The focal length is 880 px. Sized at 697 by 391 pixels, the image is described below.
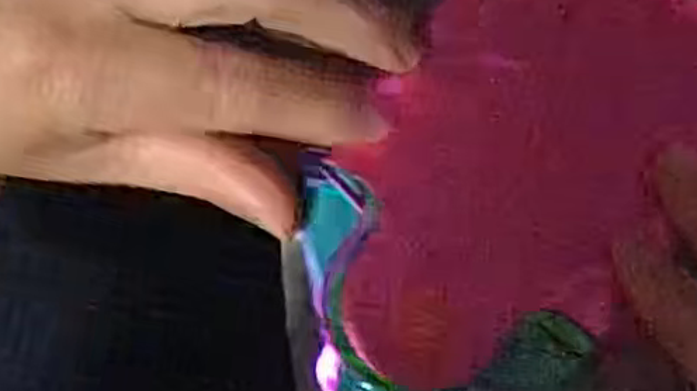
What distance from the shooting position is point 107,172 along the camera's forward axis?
21.7cm

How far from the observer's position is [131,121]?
0.212 metres

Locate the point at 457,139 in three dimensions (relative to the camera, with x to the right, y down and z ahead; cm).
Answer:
(2.9, -1.5, 23.4)

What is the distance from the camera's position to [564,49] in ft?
0.775

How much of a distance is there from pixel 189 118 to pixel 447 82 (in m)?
0.068

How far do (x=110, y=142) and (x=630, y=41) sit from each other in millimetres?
137

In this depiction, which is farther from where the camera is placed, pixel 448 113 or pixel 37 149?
pixel 448 113

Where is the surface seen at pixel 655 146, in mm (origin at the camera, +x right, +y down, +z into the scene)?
(82, -13, 230)

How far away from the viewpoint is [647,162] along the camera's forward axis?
0.231m

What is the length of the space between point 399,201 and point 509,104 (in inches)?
1.59

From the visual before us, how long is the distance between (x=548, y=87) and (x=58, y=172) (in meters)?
0.126

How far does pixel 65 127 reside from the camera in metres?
0.204

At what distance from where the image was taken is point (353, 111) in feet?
0.733

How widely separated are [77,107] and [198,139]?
0.031 m

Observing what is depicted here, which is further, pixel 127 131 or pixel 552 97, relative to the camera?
pixel 552 97

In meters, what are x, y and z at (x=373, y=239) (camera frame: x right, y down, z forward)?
(0.007, 0.011, 0.230)

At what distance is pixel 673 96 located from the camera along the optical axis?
230 mm

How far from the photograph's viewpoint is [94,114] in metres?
0.206

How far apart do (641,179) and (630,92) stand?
0.024 m

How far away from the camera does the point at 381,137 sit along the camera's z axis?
0.753 ft
